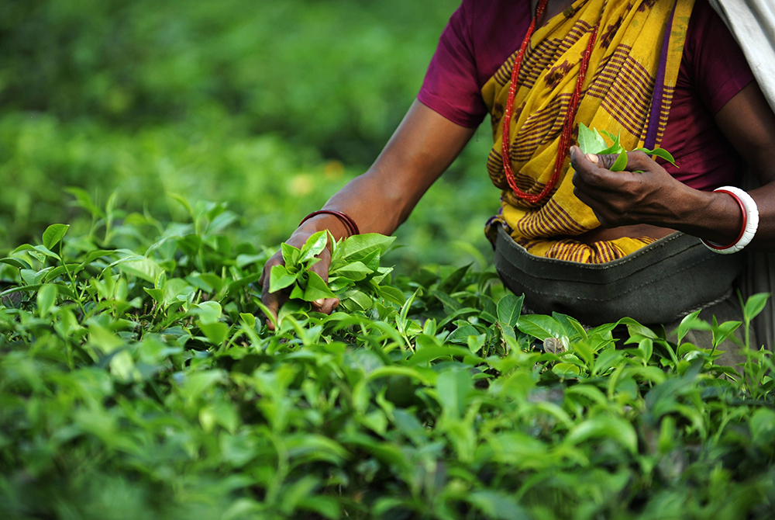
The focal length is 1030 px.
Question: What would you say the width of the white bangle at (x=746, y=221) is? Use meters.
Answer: approx. 0.073 m

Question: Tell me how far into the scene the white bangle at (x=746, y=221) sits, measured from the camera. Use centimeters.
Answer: approx. 121.8 cm

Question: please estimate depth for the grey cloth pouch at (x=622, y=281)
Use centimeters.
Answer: approx. 131.5 cm

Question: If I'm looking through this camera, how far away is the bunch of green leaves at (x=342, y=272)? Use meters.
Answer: approx. 1.260 m

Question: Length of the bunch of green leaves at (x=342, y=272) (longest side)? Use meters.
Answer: approx. 0.148 m

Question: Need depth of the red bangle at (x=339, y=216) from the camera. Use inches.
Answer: approx. 55.0 in

